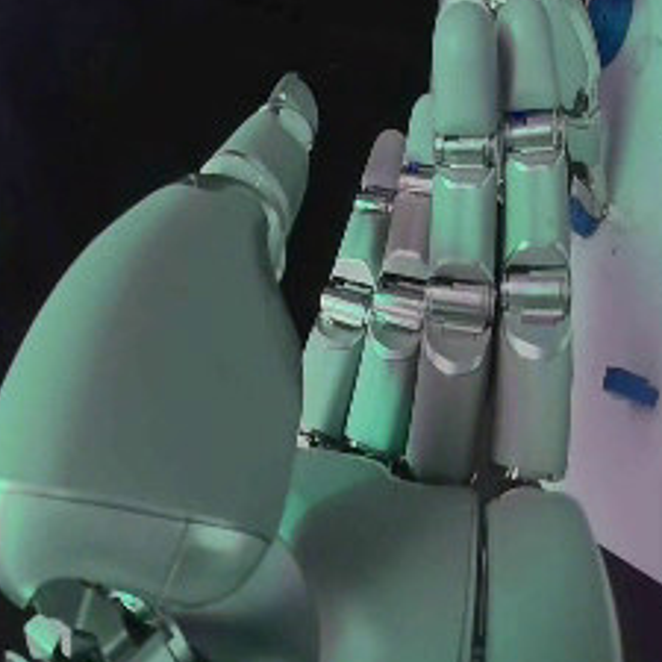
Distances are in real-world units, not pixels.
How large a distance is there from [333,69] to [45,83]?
0.552 meters

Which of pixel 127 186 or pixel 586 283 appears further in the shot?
pixel 127 186

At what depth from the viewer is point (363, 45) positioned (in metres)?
0.551

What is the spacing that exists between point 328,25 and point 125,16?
38.0cm

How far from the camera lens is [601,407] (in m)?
0.202

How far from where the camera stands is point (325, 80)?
55.3 cm

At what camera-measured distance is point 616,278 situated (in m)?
0.212

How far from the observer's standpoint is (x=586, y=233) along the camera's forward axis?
9.66 inches

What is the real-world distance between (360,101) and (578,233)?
15.45 inches

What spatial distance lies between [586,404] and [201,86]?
602mm

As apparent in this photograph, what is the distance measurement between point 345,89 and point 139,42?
37.3 cm

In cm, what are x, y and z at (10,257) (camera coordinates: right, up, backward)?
(-57.2, 7.8, -56.6)

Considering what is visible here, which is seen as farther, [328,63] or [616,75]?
[328,63]

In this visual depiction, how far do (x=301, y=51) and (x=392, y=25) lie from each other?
0.152m

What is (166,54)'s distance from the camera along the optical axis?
0.559 metres

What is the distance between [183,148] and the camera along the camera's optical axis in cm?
55.9

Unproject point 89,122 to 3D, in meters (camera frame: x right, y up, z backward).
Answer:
(-0.415, 0.276, -0.562)

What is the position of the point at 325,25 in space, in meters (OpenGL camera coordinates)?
(0.000, 0.382, -0.552)

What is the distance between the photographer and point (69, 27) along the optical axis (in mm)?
560

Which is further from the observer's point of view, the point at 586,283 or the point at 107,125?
the point at 107,125

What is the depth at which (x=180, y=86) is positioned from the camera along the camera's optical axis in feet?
1.833
